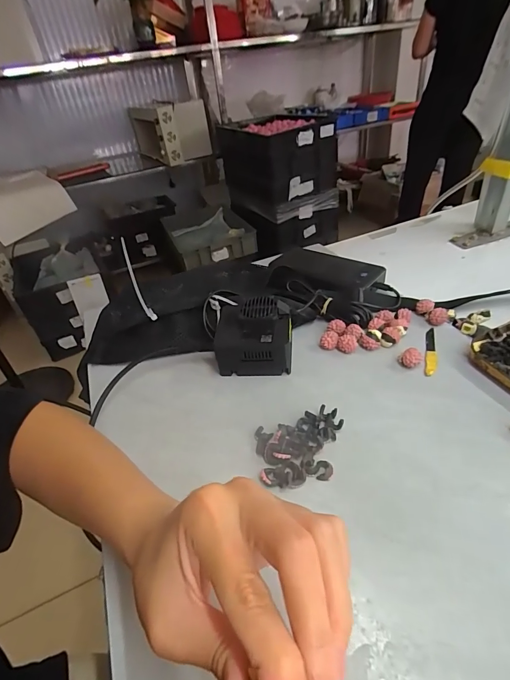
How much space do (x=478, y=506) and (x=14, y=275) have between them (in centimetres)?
226.1

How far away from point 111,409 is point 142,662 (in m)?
0.209

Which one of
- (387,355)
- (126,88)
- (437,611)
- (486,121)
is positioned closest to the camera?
(437,611)

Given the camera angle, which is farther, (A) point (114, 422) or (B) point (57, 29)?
(B) point (57, 29)

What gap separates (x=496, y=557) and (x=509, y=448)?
3.64 inches

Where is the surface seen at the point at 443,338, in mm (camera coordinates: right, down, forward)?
(210, -1, 401)

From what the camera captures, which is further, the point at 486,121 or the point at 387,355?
the point at 486,121

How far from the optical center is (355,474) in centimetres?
28.4

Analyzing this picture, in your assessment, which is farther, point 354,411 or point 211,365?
point 211,365

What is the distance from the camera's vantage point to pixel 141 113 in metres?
2.142

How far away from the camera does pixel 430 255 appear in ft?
1.996

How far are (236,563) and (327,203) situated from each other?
196.9 cm

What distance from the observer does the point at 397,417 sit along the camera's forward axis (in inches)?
12.63

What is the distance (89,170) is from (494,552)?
235.1 cm

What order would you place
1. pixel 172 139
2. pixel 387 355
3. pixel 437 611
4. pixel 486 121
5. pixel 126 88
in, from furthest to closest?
pixel 126 88 → pixel 172 139 → pixel 486 121 → pixel 387 355 → pixel 437 611

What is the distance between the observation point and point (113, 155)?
2515 mm

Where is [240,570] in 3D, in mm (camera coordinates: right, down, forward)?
(-5, 85, 132)

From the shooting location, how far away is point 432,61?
2070 millimetres

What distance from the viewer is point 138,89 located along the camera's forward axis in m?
2.348

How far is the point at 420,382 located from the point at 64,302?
5.515ft

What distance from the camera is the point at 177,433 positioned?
336mm

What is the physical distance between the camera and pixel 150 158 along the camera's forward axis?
2.215 meters

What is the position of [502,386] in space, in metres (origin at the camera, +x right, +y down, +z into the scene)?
(0.230, 0.044, 0.334)
